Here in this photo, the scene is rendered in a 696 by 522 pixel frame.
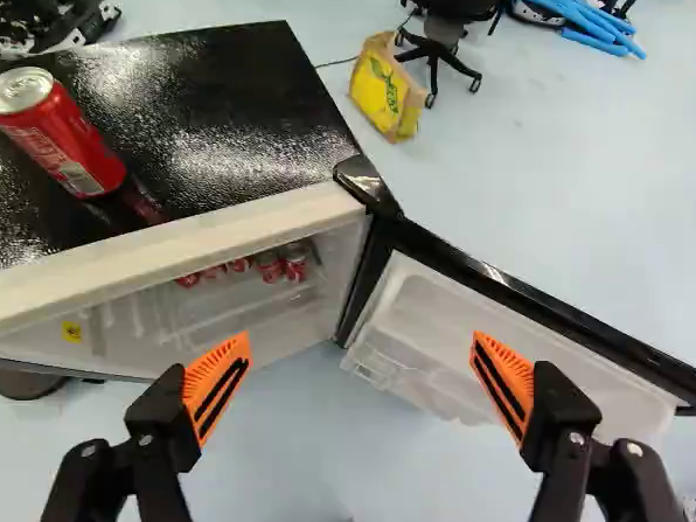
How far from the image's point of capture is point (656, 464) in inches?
3.32

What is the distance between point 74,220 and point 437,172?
1.49 m

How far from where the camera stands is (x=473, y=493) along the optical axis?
0.86 meters

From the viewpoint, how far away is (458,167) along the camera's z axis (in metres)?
1.53

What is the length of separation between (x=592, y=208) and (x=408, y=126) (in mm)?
1120

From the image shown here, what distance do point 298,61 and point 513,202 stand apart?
1400mm

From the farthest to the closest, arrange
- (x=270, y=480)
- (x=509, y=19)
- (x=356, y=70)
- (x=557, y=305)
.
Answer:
(x=509, y=19) > (x=356, y=70) > (x=270, y=480) > (x=557, y=305)

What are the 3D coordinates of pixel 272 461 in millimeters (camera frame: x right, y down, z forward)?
(-238, 635, 853)

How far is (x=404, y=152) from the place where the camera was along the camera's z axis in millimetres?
1543

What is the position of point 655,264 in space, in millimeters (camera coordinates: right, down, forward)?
(1616, 16, 1377)

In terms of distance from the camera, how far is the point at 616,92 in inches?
82.18

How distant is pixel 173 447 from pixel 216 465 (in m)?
0.98

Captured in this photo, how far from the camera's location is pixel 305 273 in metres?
0.69

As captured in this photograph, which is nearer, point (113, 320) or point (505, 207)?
point (113, 320)

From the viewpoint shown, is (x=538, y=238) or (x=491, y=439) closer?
(x=491, y=439)

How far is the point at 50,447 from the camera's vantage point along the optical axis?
2.667 ft

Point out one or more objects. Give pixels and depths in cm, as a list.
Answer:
- small fridge [173,250]: 28.0 cm
- lone red can [62,137]: 24.1 cm

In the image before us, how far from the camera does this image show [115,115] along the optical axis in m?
0.35
